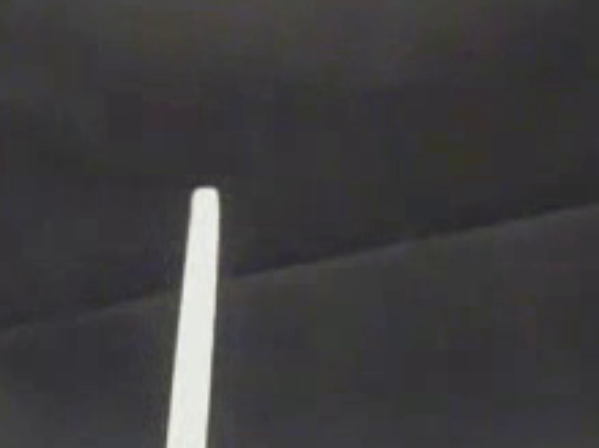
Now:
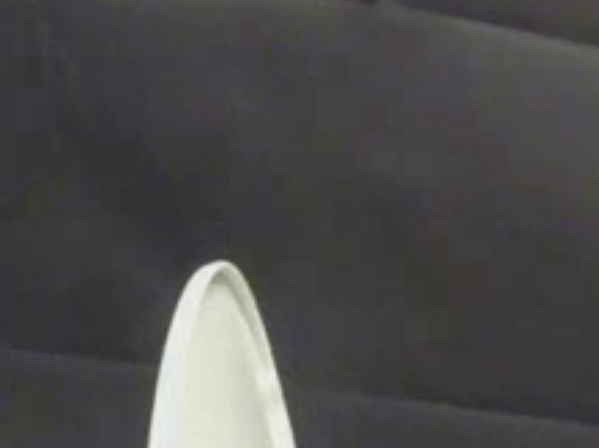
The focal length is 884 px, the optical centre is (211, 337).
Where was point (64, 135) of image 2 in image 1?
out of view
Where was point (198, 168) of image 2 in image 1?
out of view
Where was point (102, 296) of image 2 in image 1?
out of view
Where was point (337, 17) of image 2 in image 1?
out of view
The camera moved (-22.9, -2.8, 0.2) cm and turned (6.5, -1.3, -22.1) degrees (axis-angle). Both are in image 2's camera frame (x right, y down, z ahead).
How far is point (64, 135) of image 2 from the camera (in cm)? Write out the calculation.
Same point in image 1: out of view, so can't triangulate
Depth by eye ~ 78.2 cm
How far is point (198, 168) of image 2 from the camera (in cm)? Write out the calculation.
Same point in image 1: out of view, so can't triangulate
Depth by eye ~ 78.8 cm
